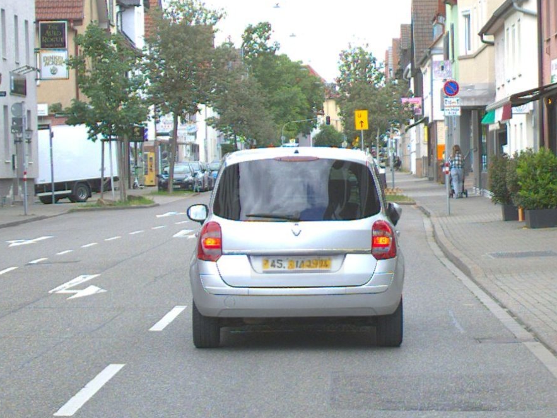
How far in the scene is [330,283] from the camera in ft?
52.3

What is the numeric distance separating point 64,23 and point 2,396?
64.6 metres

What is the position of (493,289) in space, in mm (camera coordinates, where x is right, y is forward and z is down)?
(2502, 25058, 926)

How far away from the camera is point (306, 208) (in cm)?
1606

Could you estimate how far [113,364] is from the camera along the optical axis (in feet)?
54.0

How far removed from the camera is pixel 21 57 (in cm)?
7052

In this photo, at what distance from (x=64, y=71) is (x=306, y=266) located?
206ft

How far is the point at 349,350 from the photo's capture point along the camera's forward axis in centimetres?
1735

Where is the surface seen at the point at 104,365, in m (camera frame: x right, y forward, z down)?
(-1.32, 16.39, 1.17)

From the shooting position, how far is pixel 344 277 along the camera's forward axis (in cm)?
1608

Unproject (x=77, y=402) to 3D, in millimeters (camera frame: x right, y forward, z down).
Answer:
(-1286, 13886, 1228)

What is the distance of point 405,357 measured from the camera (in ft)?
53.8

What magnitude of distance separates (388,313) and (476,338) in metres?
2.56

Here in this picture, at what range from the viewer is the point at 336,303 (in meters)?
15.9

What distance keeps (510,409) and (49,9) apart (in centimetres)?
6472

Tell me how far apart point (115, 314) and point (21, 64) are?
4978cm

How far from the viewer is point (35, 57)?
241 ft
